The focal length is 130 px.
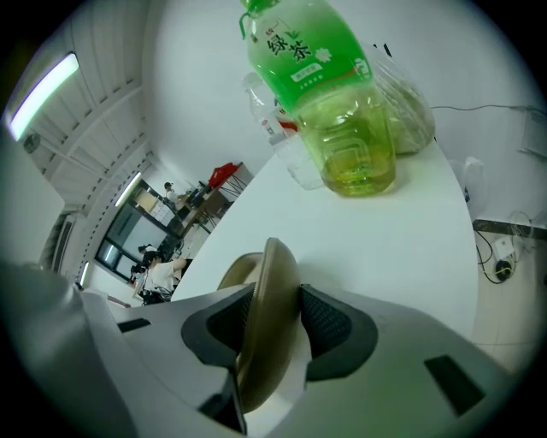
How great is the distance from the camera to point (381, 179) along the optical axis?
0.447 ft

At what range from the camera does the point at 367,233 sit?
0.474 feet

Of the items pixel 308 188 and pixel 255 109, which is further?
pixel 308 188

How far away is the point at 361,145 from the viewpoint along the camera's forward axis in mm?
117

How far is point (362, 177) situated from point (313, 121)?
94mm

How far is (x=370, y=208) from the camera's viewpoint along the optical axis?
15.9 centimetres

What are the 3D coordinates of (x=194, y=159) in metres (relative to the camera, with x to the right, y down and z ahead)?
(-1.497, -1.154, 2.008)

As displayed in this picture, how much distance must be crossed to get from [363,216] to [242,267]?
0.594 feet

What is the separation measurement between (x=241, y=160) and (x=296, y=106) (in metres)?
1.561

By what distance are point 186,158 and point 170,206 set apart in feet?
8.174

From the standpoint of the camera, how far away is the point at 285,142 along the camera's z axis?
0.618 ft

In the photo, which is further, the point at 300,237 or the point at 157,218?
the point at 157,218

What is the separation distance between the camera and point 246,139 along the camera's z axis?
1135 millimetres

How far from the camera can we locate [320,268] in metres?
0.159

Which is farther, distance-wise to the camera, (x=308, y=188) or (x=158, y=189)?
(x=158, y=189)

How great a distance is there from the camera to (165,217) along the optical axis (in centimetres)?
391.1

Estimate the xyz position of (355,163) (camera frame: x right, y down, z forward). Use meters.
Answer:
(0.100, -0.073, 0.139)

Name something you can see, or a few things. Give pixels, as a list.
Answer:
- glasses case [269,274]
- worktop [402,247]
